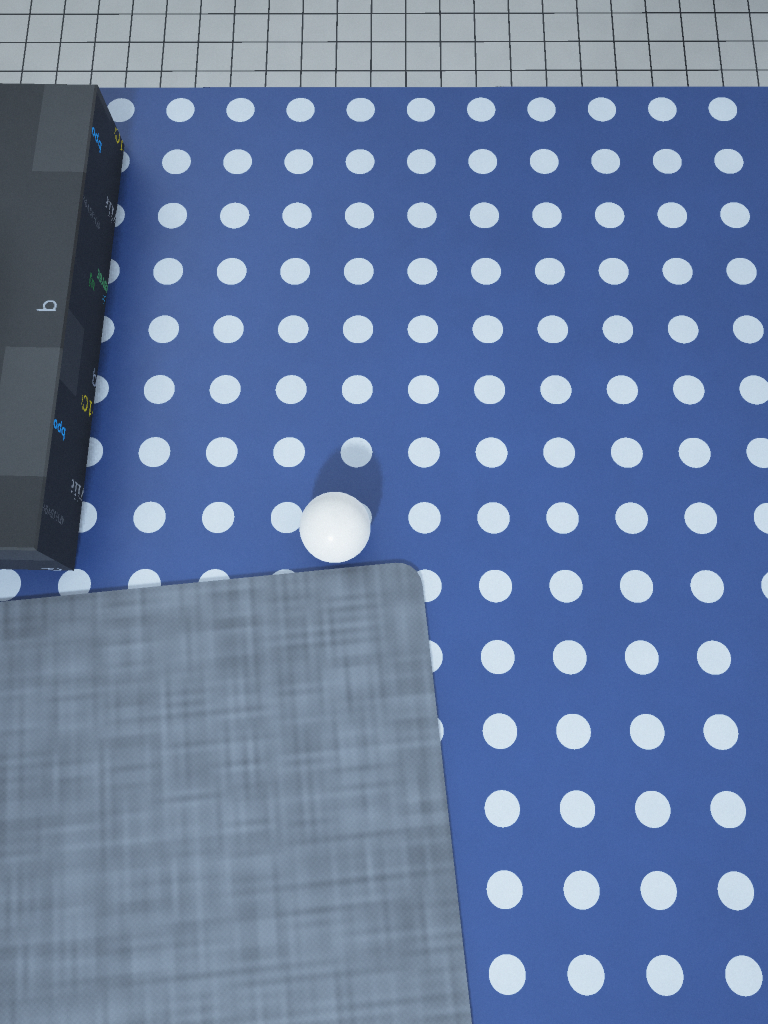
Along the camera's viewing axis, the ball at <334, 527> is 29.2 cm out.
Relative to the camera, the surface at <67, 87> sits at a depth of 32.6 cm.
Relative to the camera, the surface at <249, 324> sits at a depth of 33.9 cm.
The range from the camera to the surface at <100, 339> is 33.6 cm.
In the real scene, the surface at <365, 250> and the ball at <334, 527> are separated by 12.4 cm, point to point.
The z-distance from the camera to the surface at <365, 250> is 34.8 cm.
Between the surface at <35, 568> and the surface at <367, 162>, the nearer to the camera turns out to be the surface at <35, 568>.
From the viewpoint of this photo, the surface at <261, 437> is 32.7 cm away.
